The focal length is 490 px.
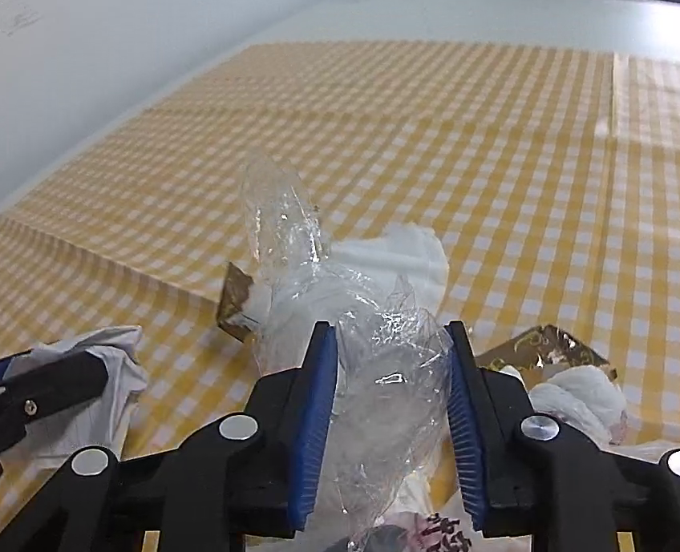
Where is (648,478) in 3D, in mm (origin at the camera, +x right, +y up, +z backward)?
(52, -37, -68)

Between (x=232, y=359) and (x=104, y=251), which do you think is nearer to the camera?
(x=232, y=359)

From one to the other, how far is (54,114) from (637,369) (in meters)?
0.74

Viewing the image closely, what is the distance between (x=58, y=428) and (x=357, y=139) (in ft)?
1.17

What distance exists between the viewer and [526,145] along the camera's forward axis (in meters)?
0.39

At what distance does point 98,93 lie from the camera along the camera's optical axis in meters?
0.65

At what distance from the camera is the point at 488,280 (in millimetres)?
286

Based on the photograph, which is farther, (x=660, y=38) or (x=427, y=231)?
(x=660, y=38)

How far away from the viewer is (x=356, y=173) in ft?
1.32

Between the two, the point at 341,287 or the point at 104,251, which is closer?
the point at 341,287

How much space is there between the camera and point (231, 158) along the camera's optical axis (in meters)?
0.47

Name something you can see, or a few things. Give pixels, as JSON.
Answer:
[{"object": "clear plastic wrap", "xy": [383, 393]}]

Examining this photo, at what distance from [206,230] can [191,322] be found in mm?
102

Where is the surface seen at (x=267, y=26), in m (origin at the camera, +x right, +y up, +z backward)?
(-0.160, 0.510, -0.918)

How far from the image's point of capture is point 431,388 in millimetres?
124

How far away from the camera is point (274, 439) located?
8.4 cm

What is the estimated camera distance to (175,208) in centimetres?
41.5

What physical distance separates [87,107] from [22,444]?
0.63 metres
